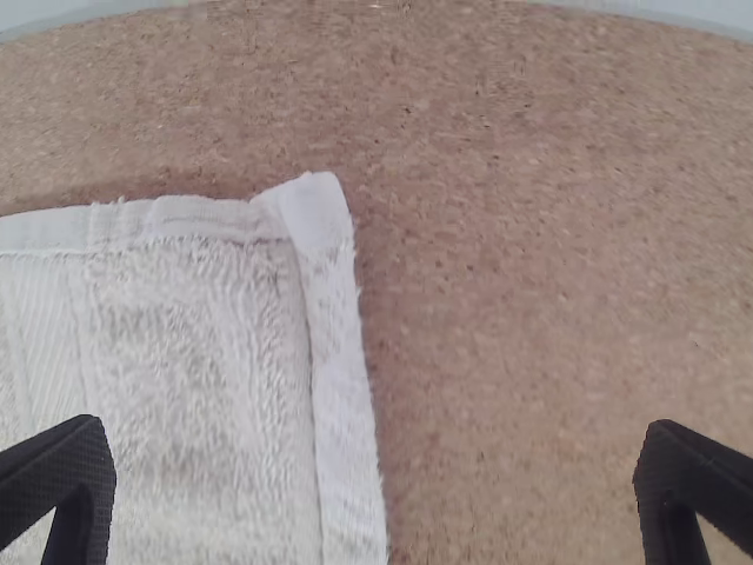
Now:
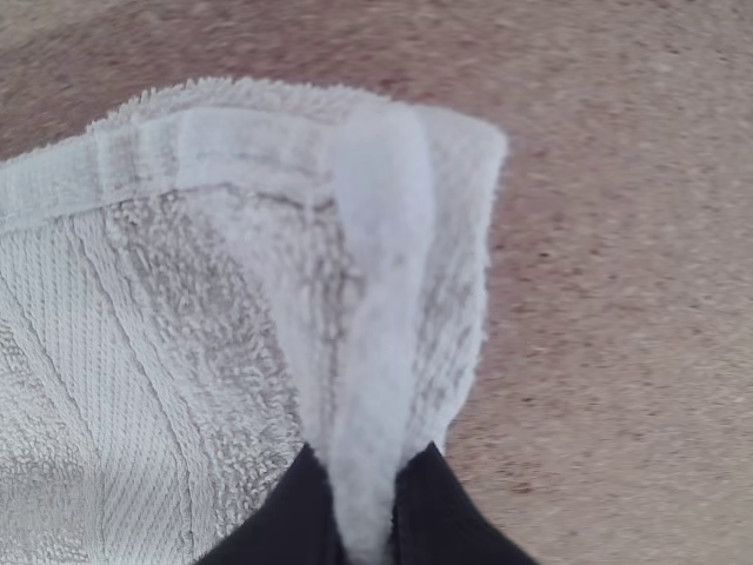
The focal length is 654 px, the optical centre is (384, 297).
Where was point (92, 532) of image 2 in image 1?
out of view
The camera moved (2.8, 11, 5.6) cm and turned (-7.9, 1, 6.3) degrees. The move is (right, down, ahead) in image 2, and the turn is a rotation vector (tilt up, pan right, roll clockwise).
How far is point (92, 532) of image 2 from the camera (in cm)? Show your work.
Match in image 1: out of view, so can't triangulate
Estimated depth ≈ 11.4 cm
